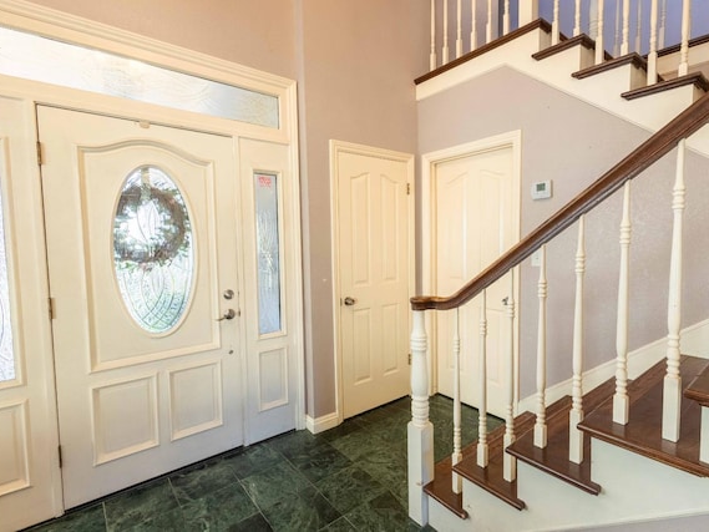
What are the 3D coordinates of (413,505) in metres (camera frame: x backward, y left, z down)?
(-1.71, -0.28, 1.14)

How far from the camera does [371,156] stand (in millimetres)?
2723

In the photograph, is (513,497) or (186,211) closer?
(513,497)

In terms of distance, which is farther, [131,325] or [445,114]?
[445,114]

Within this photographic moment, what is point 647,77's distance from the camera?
188cm

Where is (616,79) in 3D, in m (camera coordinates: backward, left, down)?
(-1.88, -1.41, -1.00)

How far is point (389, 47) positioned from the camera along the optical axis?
109 inches

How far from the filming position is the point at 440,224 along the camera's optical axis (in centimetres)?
294

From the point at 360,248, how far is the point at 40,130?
6.10ft

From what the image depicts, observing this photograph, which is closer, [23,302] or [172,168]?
[23,302]

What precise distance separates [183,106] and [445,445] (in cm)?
260

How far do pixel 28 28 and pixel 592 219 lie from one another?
299cm

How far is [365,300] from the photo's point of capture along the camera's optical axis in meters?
2.76

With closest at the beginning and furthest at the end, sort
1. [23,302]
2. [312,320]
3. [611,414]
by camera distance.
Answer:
1. [611,414]
2. [23,302]
3. [312,320]

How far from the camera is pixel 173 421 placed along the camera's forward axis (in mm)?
2133

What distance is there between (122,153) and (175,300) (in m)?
0.83

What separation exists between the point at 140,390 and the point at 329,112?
2.07m

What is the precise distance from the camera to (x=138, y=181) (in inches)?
78.6

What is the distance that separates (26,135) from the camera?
1.71 meters

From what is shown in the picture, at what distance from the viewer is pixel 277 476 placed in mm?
2074

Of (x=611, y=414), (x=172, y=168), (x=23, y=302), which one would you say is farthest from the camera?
(x=172, y=168)

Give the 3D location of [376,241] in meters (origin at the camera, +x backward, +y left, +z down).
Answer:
(-2.79, -0.18, -0.19)

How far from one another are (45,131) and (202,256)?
2.93 feet
